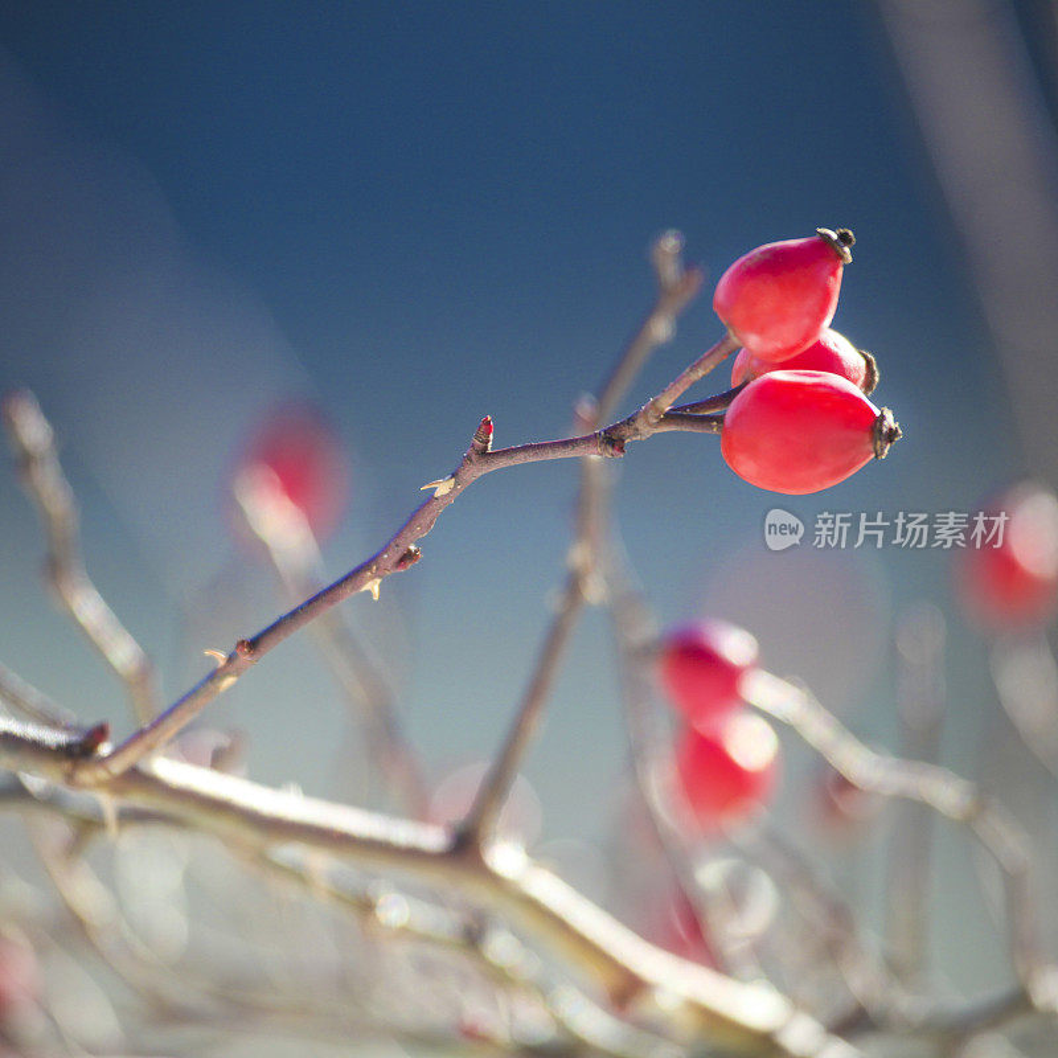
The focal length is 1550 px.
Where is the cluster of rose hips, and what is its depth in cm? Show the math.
Position in the image: (798, 370)
Opposite edges: (782, 244), (811, 489)
Apparent size = √((811 - 782)² + (489 - 244)²) = 247 px
Actual size ≈ 2.7 cm
Distance = focal length × actual size / apparent size = 1550 × 2.7 / 247 = 16.9 cm
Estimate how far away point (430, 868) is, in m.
0.204
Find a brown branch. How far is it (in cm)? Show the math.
Position in the image: (386, 562)
Opposite edges: (74, 774), (725, 335)
Apparent size = √((725 - 74)² + (774 - 335)²) = 785 px
Actual size ≈ 8.1 cm
Distance = focal length × actual size / apparent size = 1550 × 8.1 / 785 = 16.0 cm
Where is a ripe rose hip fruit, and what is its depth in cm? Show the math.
Position in the image: (803, 431)
Opposite edges: (721, 437), (898, 426)
Apparent size = √((898 - 721)² + (437 - 426)²) = 177 px
Actual size ≈ 1.9 cm
Distance = focal length × actual size / apparent size = 1550 × 1.9 / 177 = 16.6 cm
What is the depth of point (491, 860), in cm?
21.0
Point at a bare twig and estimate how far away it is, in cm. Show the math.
Position in the image: (590, 512)
Opposite edges: (479, 840), (680, 237)
Apparent size = √((680 - 479)² + (840 - 237)²) = 636 px
Actual size ≈ 8.7 cm
Distance = focal length × actual size / apparent size = 1550 × 8.7 / 636 = 21.2 cm
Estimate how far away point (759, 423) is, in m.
0.161
